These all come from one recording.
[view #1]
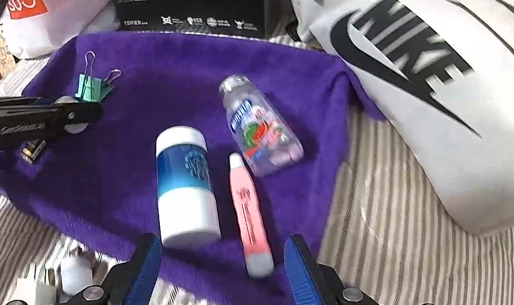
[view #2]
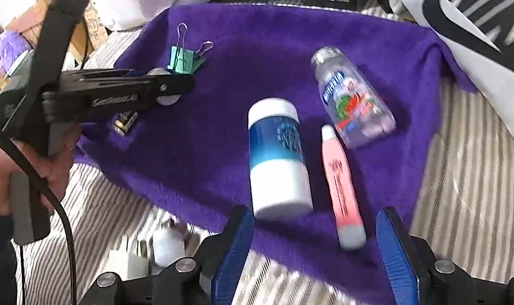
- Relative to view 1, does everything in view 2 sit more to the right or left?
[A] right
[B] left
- A
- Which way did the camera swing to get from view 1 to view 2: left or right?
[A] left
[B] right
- A
